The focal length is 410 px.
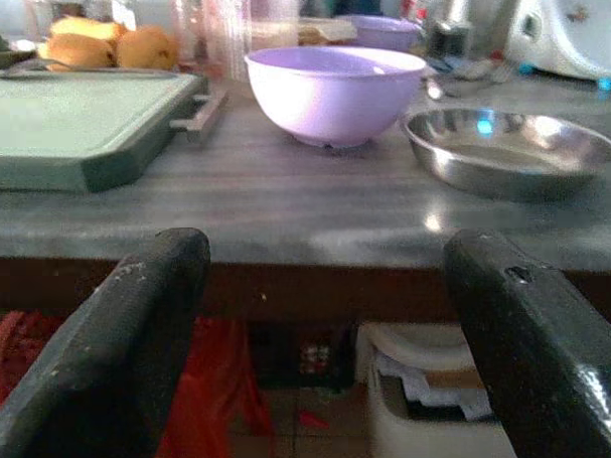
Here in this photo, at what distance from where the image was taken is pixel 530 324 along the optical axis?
6.5cm

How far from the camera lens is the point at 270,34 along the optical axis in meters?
0.45

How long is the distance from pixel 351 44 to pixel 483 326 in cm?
61.2

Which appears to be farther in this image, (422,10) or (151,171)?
(422,10)

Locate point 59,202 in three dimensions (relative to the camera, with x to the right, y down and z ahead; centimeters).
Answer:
(-14.2, -1.5, 23.6)

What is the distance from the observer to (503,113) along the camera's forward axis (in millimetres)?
325

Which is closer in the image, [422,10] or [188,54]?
[188,54]

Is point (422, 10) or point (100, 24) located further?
point (422, 10)

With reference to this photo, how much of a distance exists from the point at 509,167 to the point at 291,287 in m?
0.14

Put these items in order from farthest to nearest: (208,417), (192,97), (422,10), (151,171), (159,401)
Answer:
(422,10) > (208,417) > (192,97) > (151,171) > (159,401)

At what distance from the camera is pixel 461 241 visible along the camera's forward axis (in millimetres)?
94

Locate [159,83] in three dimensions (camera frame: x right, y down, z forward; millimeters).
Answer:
(-153, -153, 427)

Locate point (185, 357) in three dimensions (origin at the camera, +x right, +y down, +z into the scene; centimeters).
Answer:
(-2.5, 2.7, 8.4)

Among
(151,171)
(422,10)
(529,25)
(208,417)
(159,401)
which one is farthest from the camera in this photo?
(422,10)

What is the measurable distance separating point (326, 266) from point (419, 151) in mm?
110

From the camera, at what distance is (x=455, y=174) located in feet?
0.84

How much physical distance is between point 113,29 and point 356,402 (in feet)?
2.81

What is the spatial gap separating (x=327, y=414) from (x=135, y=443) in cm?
93.2

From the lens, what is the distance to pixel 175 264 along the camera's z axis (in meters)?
0.08

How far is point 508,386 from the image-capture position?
0.07m

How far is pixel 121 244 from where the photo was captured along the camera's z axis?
0.712 ft

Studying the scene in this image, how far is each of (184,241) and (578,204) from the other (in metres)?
0.25

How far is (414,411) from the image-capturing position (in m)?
0.69
